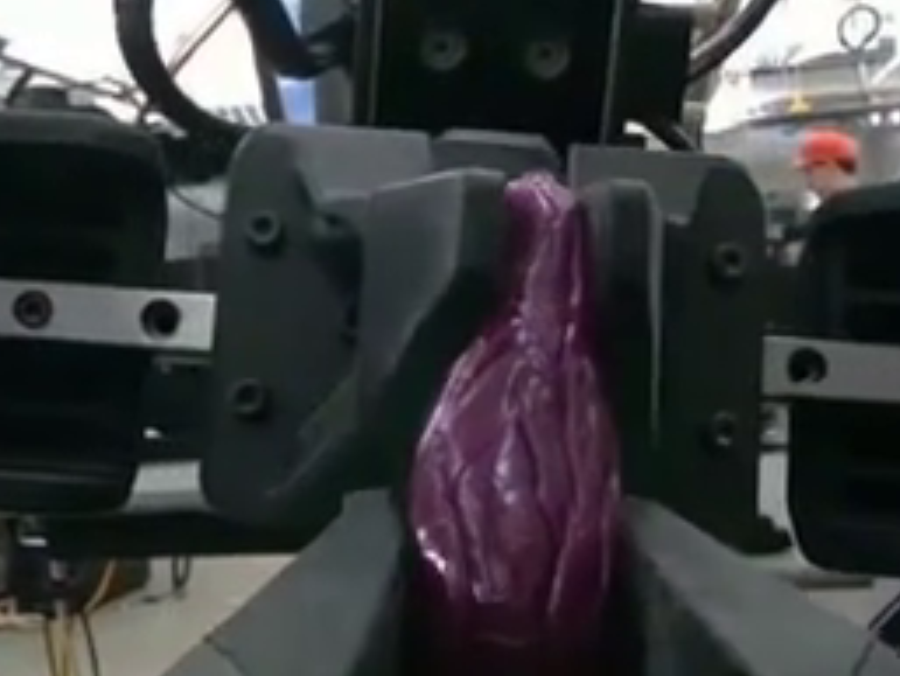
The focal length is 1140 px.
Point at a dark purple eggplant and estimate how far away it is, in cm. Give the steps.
Pixel: (506, 548)
Endpoints: (407, 490), (621, 494)
Apparent size = √((621 - 407)² + (494 - 490)²) = 214 px
Physical size ≈ 1.8 cm
Depth = focal length × physical size / apparent size = 1140 × 1.8 / 214 = 9.6 cm
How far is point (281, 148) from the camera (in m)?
0.157
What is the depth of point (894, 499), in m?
0.180
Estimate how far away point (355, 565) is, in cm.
8.8
